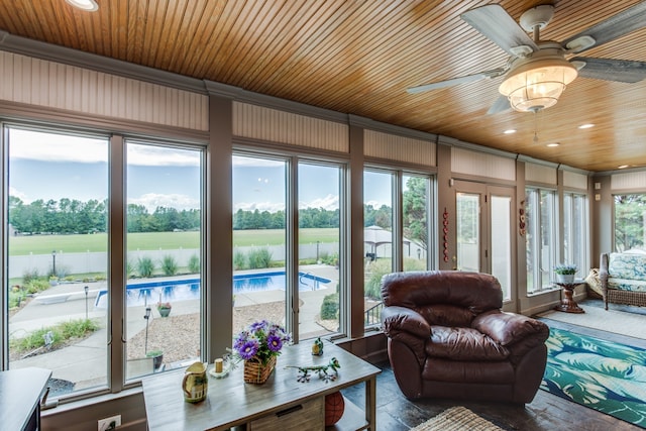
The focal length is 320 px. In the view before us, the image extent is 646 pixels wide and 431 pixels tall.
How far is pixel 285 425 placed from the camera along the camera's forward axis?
1.81 m

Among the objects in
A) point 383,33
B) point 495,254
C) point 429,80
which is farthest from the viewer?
point 495,254

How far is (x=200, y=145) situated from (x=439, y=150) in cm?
314

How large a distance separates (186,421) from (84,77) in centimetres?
238

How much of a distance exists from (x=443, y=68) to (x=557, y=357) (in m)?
3.62

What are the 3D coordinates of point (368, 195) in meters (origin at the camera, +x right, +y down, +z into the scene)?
(0.56, -0.25, 3.84)

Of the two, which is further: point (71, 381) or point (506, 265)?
point (506, 265)

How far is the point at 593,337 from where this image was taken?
4.43m

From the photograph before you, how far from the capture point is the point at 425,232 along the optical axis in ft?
14.3

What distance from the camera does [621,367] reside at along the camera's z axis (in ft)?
11.4

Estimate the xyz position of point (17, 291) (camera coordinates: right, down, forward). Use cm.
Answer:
(-209, 52, 216)

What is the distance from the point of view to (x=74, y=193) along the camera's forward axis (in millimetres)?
2361

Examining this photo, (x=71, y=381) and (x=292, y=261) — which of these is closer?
(x=71, y=381)

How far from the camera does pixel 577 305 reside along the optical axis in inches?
245

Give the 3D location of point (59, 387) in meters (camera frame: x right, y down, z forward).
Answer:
(-1.86, 1.21, 2.22)

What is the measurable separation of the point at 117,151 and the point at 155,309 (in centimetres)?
130

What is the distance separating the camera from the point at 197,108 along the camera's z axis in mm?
2715

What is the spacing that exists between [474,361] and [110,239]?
3.09m

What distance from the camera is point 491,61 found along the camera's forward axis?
2.36m

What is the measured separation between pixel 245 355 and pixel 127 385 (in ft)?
3.86

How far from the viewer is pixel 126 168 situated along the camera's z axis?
8.25 feet

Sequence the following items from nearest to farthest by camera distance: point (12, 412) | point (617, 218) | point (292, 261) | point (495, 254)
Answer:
point (12, 412) < point (292, 261) < point (495, 254) < point (617, 218)
